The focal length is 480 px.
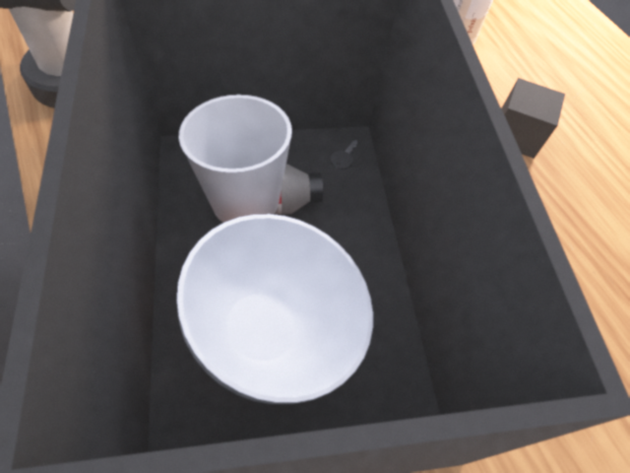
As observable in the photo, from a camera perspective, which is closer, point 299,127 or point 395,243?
point 395,243

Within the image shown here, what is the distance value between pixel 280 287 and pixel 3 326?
1.04m

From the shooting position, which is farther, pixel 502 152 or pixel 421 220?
pixel 421 220

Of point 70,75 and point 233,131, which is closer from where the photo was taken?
point 70,75

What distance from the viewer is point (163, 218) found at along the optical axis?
48.8 centimetres

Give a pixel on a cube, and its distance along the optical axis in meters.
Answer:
[533, 114], 0.529 meters

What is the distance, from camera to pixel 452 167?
1.141 ft

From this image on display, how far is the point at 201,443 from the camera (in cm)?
38.4

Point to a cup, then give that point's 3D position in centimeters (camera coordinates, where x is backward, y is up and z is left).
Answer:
(238, 146), at (-42.9, 8.1, 6.8)

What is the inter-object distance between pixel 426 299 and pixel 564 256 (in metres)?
0.19

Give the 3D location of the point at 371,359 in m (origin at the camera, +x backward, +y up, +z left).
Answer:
(-0.430, -0.110, -0.051)

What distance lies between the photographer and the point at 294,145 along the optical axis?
550 millimetres

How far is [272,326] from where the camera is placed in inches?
14.45

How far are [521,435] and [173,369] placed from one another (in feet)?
0.95

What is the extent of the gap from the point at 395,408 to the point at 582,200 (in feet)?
1.08

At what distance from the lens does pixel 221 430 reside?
1.281 ft

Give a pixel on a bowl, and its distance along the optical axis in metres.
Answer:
[274,309], 0.375 metres

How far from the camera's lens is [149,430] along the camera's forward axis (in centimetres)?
38.7

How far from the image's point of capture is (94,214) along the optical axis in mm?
294

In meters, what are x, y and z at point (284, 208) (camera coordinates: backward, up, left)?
(-0.472, 0.028, 0.030)
